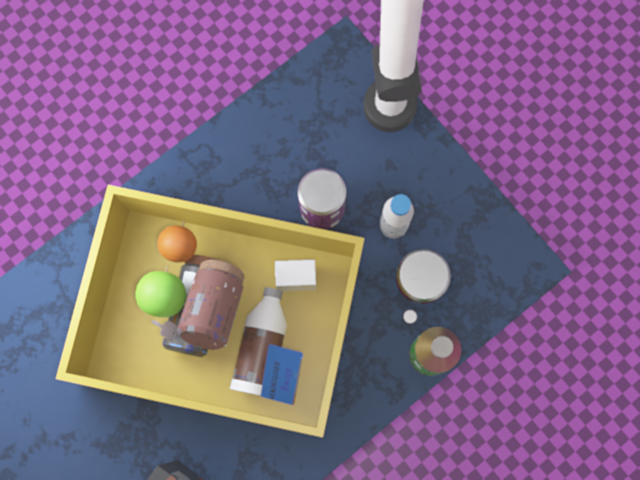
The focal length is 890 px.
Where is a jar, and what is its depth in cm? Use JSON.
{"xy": [211, 305], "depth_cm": 129.3}
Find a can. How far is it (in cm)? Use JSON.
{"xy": [322, 198], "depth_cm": 136.9}
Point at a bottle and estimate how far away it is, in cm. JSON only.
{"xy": [258, 341], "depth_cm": 136.9}
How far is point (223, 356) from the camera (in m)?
1.429
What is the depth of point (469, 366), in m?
2.115
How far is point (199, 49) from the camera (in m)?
2.281
